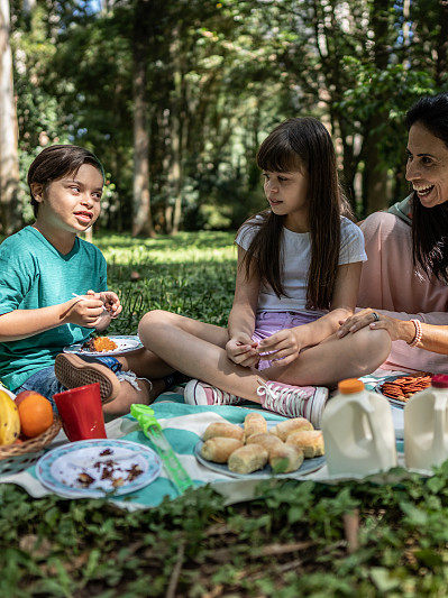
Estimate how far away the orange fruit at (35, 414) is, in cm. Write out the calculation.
Endpoints: (31, 390), (31, 438)
True span ≈ 17.5 cm
Span in the image = 438 − 390 = 48 px
Focal length ≈ 640 px
Depth = focal length × true span ÷ span in the image = 640 × 17.5 ÷ 48 = 233.3 cm
